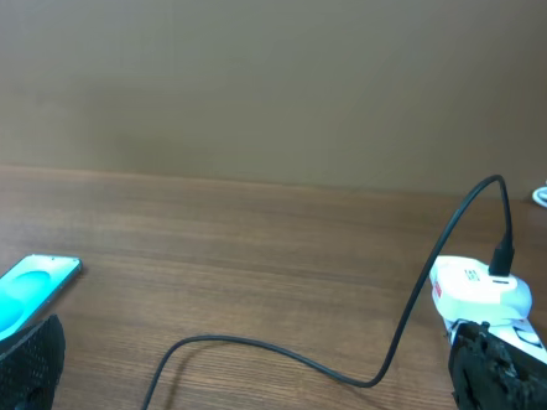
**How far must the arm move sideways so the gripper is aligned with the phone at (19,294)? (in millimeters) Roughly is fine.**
Left 230 mm

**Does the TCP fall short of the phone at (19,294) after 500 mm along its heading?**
No

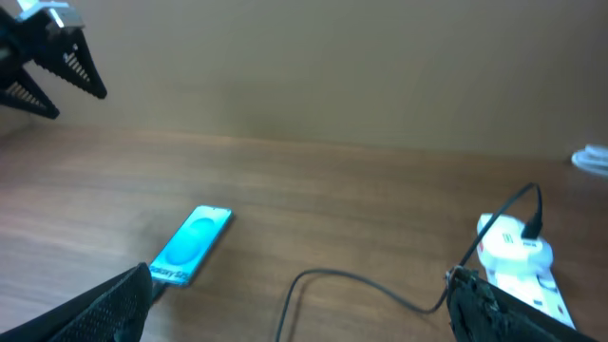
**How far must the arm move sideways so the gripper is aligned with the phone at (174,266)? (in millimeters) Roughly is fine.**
Left 172 mm

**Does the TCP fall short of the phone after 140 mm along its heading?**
Yes

